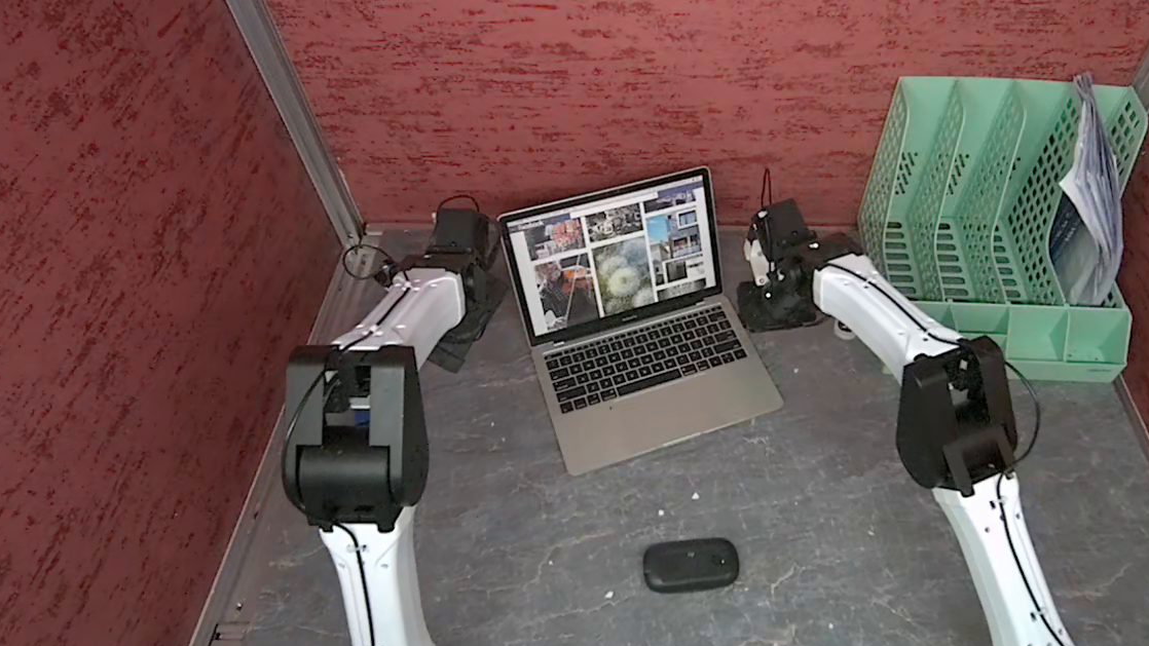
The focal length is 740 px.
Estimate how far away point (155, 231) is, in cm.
80.2
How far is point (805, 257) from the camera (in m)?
0.82
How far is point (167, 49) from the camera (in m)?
0.82
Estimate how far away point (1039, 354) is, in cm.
105.3
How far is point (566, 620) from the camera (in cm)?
84.4
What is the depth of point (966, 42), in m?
1.01
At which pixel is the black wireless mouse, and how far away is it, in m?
(680, 563), 0.868 m
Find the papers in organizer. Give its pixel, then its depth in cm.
(1087, 231), 96.2 cm
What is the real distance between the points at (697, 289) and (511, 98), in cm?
38.9
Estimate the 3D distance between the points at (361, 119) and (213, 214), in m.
0.28
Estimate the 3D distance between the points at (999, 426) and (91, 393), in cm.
85.8
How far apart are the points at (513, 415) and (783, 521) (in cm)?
38.4
